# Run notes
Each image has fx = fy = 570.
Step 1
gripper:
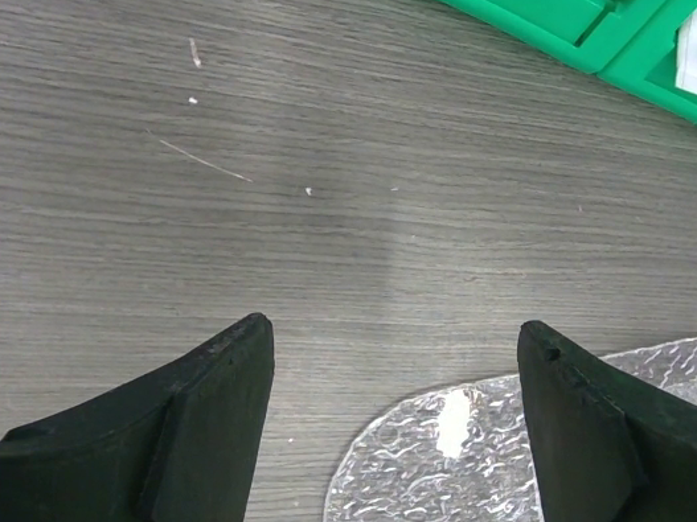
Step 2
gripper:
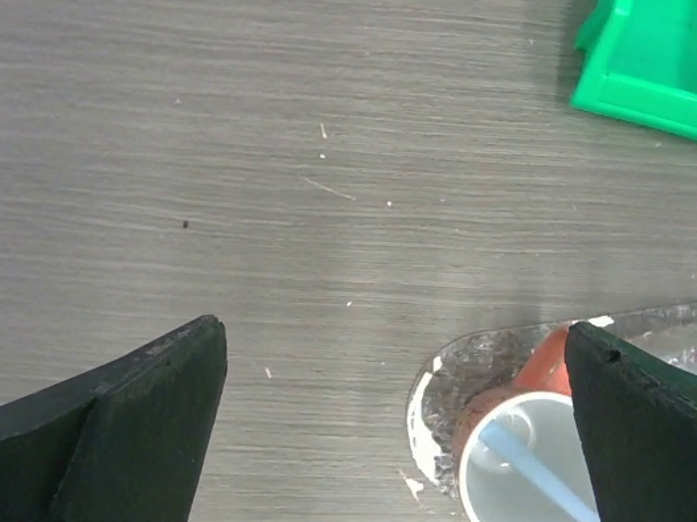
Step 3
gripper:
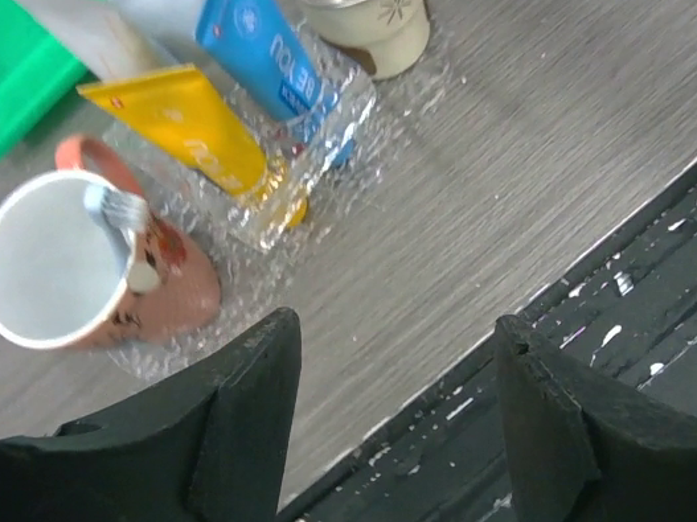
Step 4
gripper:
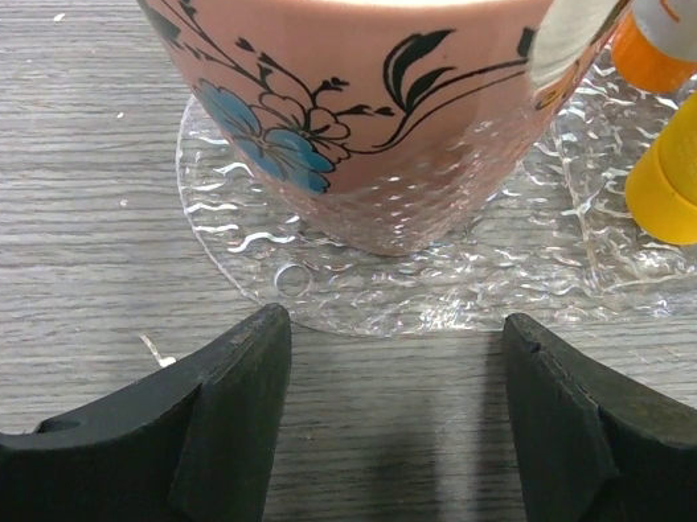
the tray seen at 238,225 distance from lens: 17 centimetres.
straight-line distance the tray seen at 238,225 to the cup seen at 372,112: 10 centimetres.
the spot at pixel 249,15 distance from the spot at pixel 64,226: 13 centimetres.
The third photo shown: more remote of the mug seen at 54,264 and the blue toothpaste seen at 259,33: The mug.
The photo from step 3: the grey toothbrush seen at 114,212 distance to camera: 26 centimetres.
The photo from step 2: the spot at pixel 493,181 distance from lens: 39 centimetres.
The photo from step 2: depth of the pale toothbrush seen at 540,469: 30 centimetres.
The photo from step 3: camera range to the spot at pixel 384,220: 34 centimetres.
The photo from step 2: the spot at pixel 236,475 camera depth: 38 centimetres.
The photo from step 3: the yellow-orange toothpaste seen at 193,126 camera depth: 23 centimetres.
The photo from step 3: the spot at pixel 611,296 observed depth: 29 centimetres.
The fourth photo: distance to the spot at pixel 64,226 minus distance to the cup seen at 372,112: 9 centimetres.
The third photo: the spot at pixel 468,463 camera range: 30 centimetres.
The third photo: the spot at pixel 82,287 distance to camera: 32 centimetres.
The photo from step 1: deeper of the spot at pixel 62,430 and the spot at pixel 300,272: The spot at pixel 300,272.
